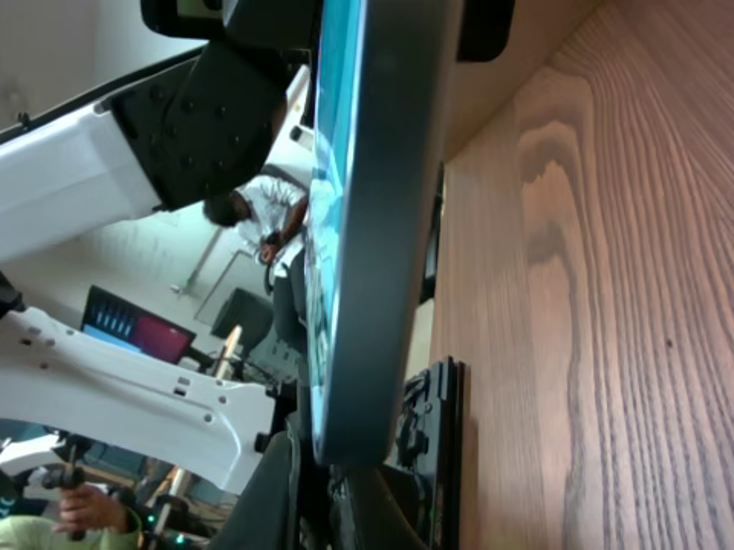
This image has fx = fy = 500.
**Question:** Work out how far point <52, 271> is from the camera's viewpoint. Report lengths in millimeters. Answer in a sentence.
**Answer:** The range from the camera to point <52, 271> is 3222 mm.

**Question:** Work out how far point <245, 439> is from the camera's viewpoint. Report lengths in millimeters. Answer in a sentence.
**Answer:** The range from the camera to point <245, 439> is 315 mm.

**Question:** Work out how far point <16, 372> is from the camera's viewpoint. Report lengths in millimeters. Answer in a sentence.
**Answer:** The range from the camera to point <16, 372> is 287 mm.

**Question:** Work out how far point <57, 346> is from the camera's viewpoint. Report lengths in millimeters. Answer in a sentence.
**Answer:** The range from the camera to point <57, 346> is 302 mm.

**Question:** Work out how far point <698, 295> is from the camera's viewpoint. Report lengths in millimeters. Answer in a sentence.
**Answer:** The range from the camera to point <698, 295> is 308 mm.

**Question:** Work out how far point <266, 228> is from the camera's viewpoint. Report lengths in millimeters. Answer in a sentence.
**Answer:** The range from the camera to point <266, 228> is 2553 mm.

